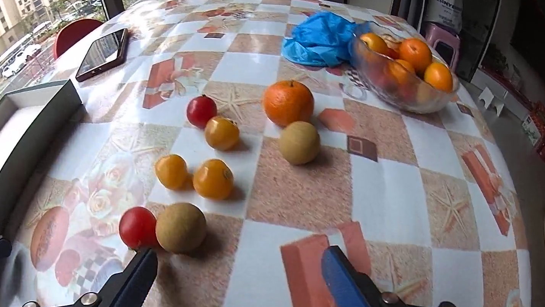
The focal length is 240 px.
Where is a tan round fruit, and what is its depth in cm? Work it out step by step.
Pixel: (298, 142)
Edge pixels: (287, 126), (312, 160)
Size in pixels = √((312 - 287)² + (160 - 126)²) = 42 px
Physical size ≈ 2.5 cm
Depth = focal length × physical size / size in pixels = 240 × 2.5 / 42 = 14.3 cm
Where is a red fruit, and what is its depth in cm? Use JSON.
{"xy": [202, 108], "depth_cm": 16.1}
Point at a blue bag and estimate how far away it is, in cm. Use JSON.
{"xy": [317, 42], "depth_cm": 20.6}
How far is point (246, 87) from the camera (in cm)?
19.9
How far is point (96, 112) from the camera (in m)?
0.20
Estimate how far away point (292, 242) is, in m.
0.12
